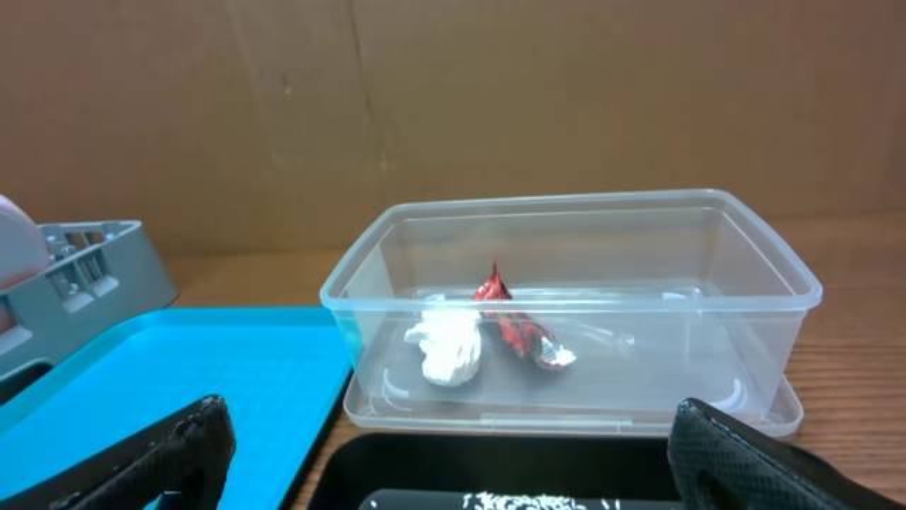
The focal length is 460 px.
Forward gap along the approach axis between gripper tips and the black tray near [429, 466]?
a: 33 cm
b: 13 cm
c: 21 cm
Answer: b
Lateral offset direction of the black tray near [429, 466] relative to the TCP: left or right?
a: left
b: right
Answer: a
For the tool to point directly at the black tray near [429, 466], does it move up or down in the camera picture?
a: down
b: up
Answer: a
